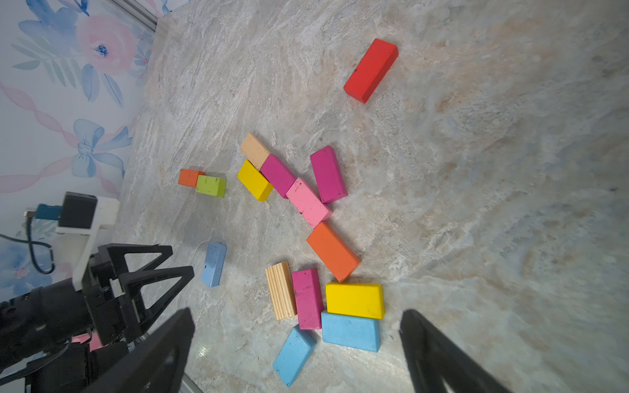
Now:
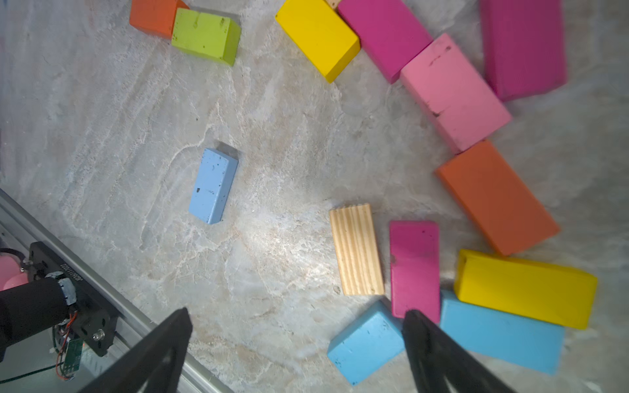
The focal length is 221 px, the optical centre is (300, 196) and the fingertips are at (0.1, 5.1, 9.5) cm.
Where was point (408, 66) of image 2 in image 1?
[288, 192]
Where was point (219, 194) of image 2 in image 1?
[216, 268]
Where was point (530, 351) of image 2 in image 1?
[362, 338]
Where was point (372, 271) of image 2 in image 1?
[287, 302]
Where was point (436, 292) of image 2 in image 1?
[317, 309]
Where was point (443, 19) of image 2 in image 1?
[303, 168]
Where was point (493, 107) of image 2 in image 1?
[320, 207]
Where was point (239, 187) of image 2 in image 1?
[227, 262]
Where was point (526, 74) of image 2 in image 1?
[328, 192]
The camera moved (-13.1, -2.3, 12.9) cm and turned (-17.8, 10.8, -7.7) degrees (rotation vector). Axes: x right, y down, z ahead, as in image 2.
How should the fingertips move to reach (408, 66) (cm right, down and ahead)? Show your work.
Same point in image 1: (288, 192)
Lens distortion: small
With the camera's turn undone = (288, 192) rotated by (17.8, -10.8, 7.7) degrees = (249, 115)
Parallax in x = 249 - 408 = -159 px
Pixels from centre = 249 - 300 = -51 px
Depth = (focal length × move right - pixels from centre × move ahead) / parallax = (221 × (-13.1) - (-51) × 12.9) / (-159) = (-2895.1 - (-657.9)) / (-159) = -2237.2 / (-159) = 14.1 cm
Right of the camera ≈ 6.9 cm
Down from the camera ≈ -7.8 cm
From the fingertips = (right, down, depth) - fingertips = (6.9, -7.8, 14.1) - (0.1, 5.1, 9.5) = (6.8, -12.9, 4.6) cm
Would the fingertips close on that exact spot? no
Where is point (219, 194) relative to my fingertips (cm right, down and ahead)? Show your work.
Same point in image 1: (216, 268)
Lens distortion: small
With the camera's turn undone = (216, 268) rotated by (17.8, -10.8, 7.7) degrees = (164, 185)
Parallax in x = 164 - 219 = -55 px
Pixels from centre = 164 - 300 = -136 px
Depth = (focal length × move right - pixels from centre × move ahead) / parallax = (221 × (-13.1) - (-136) × 12.9) / (-55) = (-2895.1 - (-1754.4)) / (-55) = -1140.7 / (-55) = 20.7 cm
Right of the camera = (x - centre x) × depth / focal length = (219 - 300) × 20.7 / 221 = -7.6 cm
Down from the camera = (y - centre y) × depth / focal length = (194 - 196) × 20.7 / 221 = -0.2 cm
From the fingertips = (right, down, depth) - fingertips = (-7.6, -0.2, 20.7) - (0.1, 5.1, 9.5) = (-7.7, -5.3, 11.2) cm
Would the fingertips close on that exact spot? no
